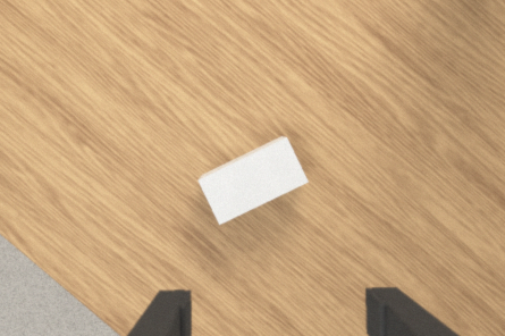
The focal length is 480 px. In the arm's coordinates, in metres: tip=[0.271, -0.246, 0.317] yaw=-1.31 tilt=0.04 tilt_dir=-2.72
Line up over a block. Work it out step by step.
Block: at (252, 180)
Where the gripper would land: (249, 185)
Gap right in the image: about 0.003 m
Gap up in the image: about 0.006 m
Image right, in the arm's axes = (cos(yaw), sin(yaw)) = (cos(-1.31), sin(-1.31)) = (0.258, -0.966)
Image up, in the arm's axes = (-sin(yaw), cos(yaw)) = (0.966, 0.258)
Move = gap right * image right + gap up * image up = 0.003 * (0.258, -0.966) + 0.006 * (0.966, 0.258) = (0.007, -0.001) m
Goal = tip + move = (0.271, -0.246) + (0.007, -0.001) = (0.278, -0.247) m
Length of the move = sqrt(0.007^2 + (-0.001)^2) = 0.007 m
Lined up already (within 0.02 m)? 0.007 < 0.02, so yes
